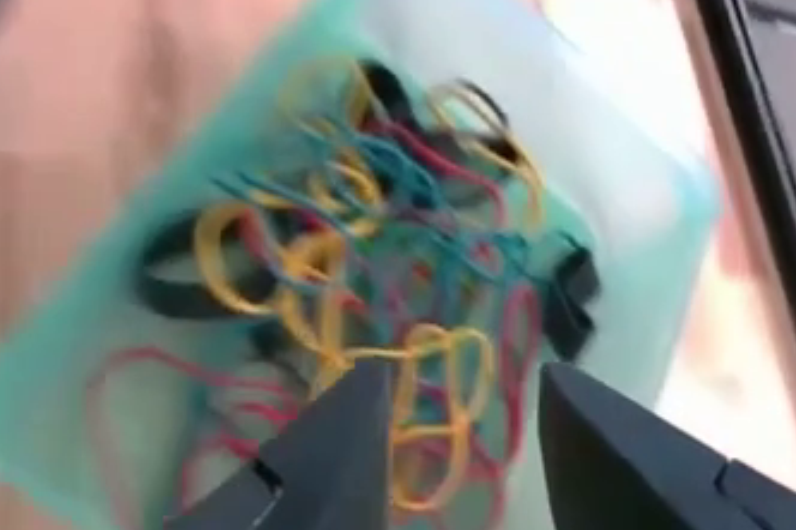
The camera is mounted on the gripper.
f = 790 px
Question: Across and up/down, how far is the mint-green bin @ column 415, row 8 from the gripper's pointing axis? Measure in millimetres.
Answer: Move the gripper 8mm to the left and 43mm up.

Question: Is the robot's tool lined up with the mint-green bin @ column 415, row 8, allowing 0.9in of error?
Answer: no

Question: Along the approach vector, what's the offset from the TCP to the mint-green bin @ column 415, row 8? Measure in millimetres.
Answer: That'd be 254mm.

